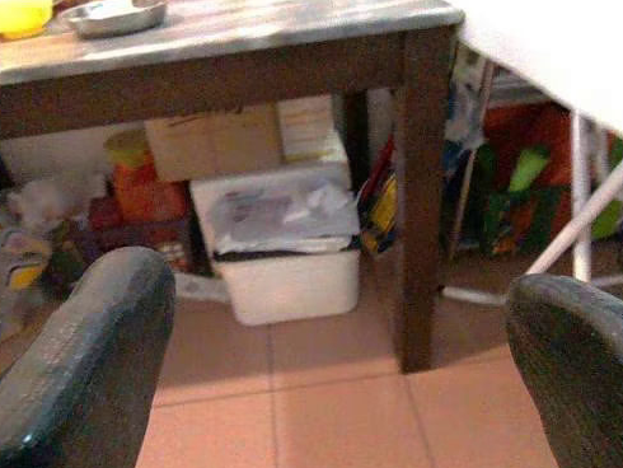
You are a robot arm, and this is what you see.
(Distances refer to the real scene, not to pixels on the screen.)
distance pixel <379, 363> to pixel <410, 206>:
42.9cm.
nearer to lens (pixel <410, 206> / pixel <201, 56>):
Pixel <201, 56>.
z offset pixel <472, 137> from pixel <561, 92>:
51.5cm.
pixel <116, 238> ↔ pixel <472, 137> distance:
89.8cm.
